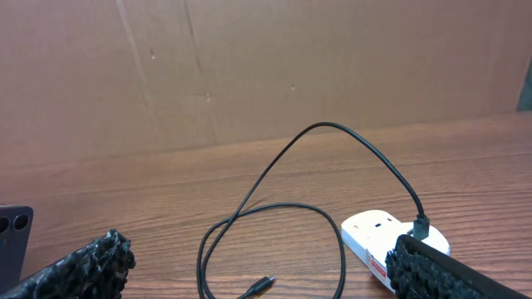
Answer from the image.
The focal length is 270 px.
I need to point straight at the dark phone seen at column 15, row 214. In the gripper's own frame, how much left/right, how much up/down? The in-plane displacement from the gripper axis to the dark phone seen at column 15, row 214 amounts to 21.1 centimeters to the left and 7.4 centimeters down.
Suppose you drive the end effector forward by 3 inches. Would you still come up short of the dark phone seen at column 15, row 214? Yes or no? Yes.
